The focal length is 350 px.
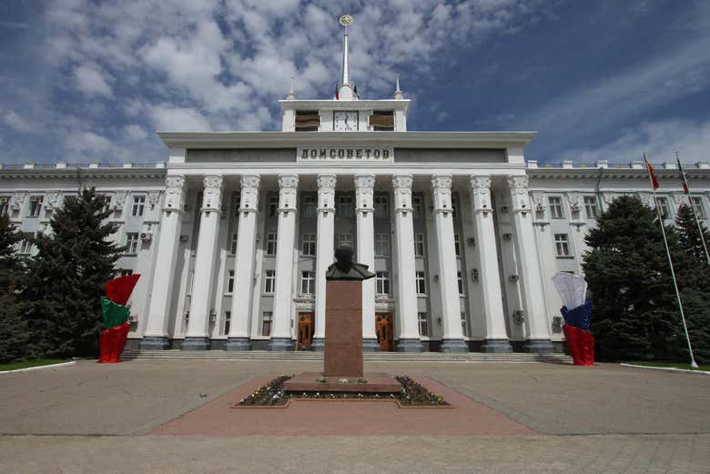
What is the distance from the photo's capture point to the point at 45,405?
7.67 meters

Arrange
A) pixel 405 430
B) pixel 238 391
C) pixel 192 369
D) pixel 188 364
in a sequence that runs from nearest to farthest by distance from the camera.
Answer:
pixel 405 430
pixel 238 391
pixel 192 369
pixel 188 364

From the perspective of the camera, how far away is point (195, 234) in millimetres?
28906

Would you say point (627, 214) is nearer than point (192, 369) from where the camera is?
No

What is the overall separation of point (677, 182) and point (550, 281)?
14808 mm

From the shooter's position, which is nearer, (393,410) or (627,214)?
(393,410)

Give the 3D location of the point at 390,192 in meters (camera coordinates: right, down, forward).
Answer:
(3.02, -3.85, 30.55)

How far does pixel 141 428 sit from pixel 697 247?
32.7 metres

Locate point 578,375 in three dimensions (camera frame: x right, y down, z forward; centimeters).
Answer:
(904, 560, 1431)

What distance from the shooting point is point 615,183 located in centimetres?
3083

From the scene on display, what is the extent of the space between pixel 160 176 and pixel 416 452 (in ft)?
109

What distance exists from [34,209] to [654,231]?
158ft

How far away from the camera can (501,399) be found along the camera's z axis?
27.9 ft

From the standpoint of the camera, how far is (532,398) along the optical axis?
8734mm

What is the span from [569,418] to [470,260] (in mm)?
22831

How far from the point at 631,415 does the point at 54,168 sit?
41452mm

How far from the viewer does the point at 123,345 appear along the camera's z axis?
67.4 ft

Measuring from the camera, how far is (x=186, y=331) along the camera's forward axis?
26.7 meters

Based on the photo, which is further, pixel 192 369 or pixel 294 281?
pixel 294 281

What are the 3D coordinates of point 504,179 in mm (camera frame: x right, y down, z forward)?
(11939, -4572, 28219)

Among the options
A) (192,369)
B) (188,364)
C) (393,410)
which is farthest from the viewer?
(188,364)

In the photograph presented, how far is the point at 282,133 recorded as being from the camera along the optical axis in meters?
27.8

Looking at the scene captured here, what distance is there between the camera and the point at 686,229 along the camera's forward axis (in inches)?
968
